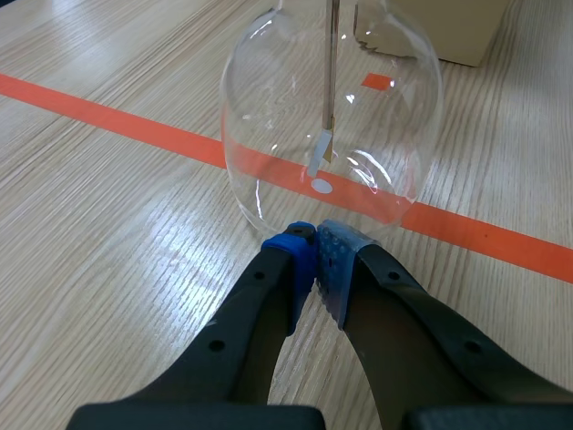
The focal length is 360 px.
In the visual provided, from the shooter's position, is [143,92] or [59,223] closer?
[59,223]

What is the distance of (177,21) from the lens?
331mm

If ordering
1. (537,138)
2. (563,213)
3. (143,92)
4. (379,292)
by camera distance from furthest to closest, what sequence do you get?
1. (143,92)
2. (537,138)
3. (563,213)
4. (379,292)

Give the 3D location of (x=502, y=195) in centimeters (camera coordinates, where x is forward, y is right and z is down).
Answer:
(19.3, 11.8, -1.1)

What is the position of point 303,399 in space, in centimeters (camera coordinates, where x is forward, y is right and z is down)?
(13.7, 0.7, 7.2)

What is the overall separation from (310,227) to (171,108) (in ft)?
0.531

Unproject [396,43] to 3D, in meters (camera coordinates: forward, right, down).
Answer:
(0.280, 0.086, -0.134)

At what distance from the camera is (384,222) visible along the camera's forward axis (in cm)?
18.5

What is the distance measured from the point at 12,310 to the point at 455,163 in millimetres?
243

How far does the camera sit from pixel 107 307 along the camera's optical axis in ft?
0.536

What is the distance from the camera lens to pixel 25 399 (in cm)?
14.1

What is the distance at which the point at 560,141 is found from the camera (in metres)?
0.217

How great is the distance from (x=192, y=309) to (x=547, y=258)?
170 mm

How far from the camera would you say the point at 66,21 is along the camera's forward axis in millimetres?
342

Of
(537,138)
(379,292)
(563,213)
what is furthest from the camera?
(537,138)

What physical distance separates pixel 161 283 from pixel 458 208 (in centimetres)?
15.7

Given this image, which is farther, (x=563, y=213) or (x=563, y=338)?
(x=563, y=213)

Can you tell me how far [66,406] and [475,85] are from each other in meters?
0.303

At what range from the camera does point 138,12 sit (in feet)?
1.136

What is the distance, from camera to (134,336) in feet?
0.508

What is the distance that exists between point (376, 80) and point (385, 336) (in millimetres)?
213

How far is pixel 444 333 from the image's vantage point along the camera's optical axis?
0.264 feet

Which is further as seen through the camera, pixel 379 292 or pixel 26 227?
pixel 26 227
